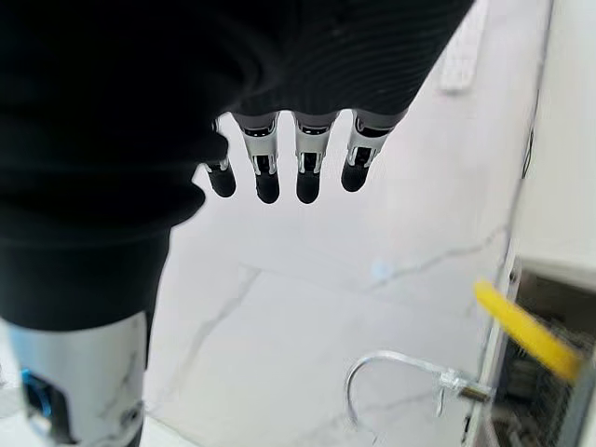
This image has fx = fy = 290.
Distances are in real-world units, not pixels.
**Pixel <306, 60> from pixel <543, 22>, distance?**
93.9 centimeters or so.

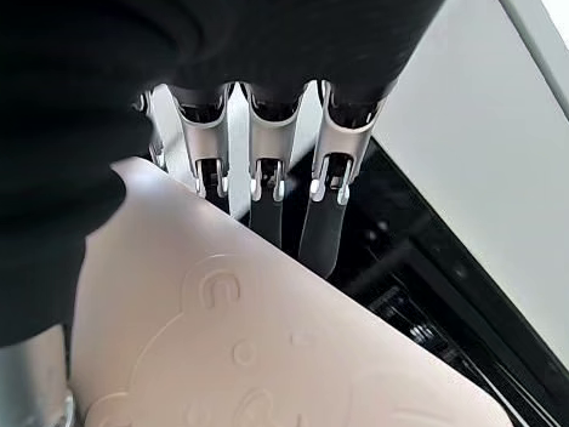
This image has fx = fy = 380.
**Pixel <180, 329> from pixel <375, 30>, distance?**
7.5 centimeters or so.

